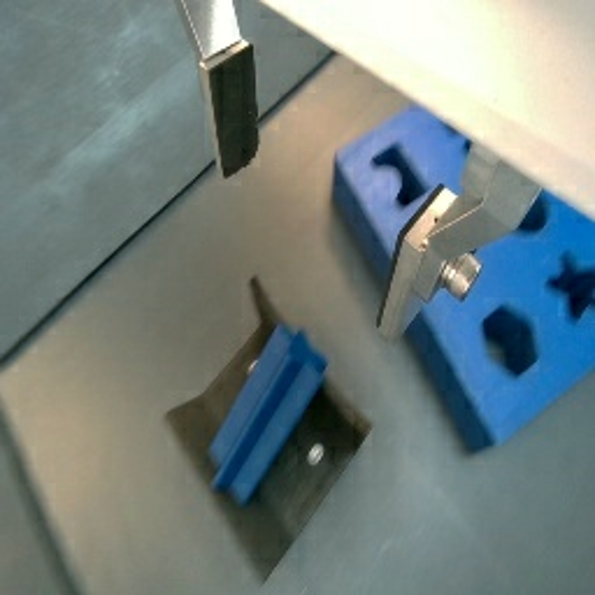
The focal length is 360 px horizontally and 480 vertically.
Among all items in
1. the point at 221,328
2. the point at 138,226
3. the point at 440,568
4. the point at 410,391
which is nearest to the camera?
the point at 440,568

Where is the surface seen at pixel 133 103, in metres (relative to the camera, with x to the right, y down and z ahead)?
(-0.158, -0.147, 0.362)

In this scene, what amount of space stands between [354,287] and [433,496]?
0.152 metres

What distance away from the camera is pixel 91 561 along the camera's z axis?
0.288m

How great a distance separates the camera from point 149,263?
1.222 ft

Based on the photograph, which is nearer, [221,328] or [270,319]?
[270,319]

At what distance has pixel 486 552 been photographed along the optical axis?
275mm

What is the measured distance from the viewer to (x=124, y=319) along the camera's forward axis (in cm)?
35.4

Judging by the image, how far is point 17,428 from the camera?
326 millimetres

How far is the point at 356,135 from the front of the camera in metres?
0.410

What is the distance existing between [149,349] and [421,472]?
0.838 feet

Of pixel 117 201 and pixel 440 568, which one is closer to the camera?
pixel 440 568

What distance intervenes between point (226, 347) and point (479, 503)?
0.234m

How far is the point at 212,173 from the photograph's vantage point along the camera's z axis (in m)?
0.405

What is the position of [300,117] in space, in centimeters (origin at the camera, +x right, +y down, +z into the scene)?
(1.2, -15.8, 42.3)

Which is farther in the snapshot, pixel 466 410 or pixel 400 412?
pixel 400 412

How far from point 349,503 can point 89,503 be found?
0.218 metres

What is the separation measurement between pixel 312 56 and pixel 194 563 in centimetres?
42.2

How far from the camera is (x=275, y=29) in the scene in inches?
16.34

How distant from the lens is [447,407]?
307 millimetres

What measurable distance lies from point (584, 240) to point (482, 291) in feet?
0.317

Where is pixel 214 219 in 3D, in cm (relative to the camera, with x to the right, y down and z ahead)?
(-8.0, -6.2, 38.5)

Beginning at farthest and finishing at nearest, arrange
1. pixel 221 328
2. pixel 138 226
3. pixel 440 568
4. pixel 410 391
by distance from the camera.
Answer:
pixel 138 226 → pixel 221 328 → pixel 410 391 → pixel 440 568
